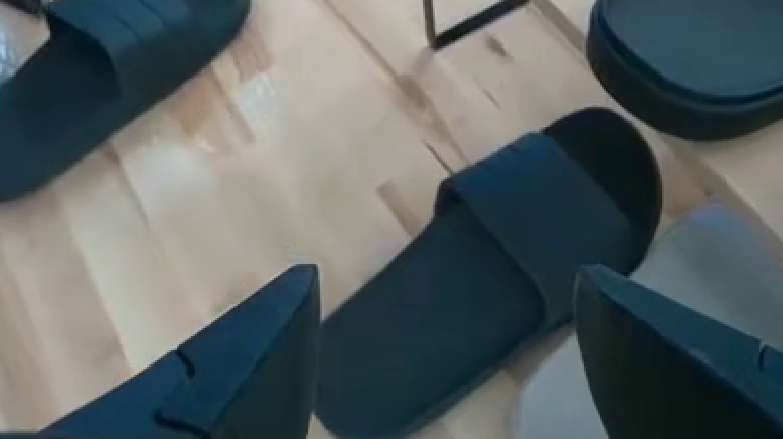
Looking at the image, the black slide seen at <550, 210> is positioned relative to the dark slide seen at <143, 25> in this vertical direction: down.
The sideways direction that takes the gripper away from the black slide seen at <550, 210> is left.
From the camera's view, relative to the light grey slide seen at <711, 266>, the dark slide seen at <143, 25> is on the left.
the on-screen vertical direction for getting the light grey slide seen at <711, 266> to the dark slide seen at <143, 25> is up
